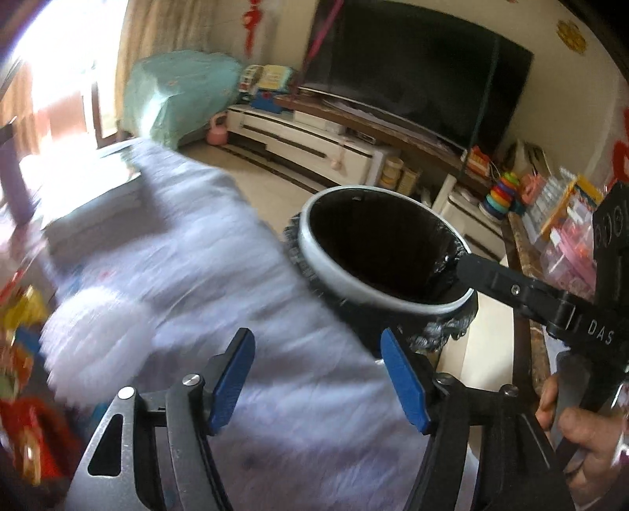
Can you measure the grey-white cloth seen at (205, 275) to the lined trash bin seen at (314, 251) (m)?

Close to 0.093m.

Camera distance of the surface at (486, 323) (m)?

It's about 0.665m away.

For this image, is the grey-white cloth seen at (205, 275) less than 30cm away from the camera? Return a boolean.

true

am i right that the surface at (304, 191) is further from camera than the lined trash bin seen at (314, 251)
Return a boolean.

true

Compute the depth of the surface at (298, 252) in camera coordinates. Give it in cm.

21.5cm.

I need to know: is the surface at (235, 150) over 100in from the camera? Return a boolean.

false

